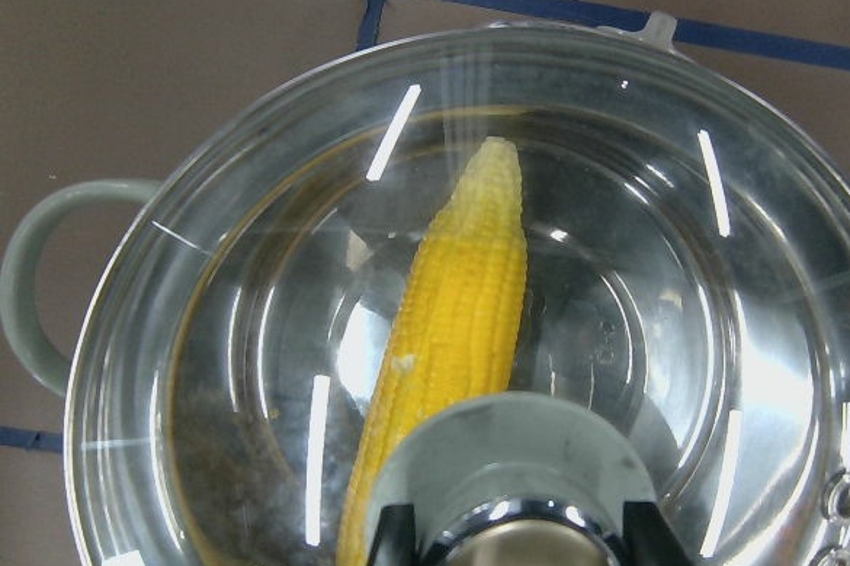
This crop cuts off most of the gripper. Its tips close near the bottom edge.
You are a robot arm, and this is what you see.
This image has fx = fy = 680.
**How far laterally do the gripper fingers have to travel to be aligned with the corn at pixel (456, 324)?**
1.6 centimeters left

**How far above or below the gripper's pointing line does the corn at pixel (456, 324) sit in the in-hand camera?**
4.0 centimeters up

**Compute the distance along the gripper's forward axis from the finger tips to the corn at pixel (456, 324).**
around 7.6 centimeters

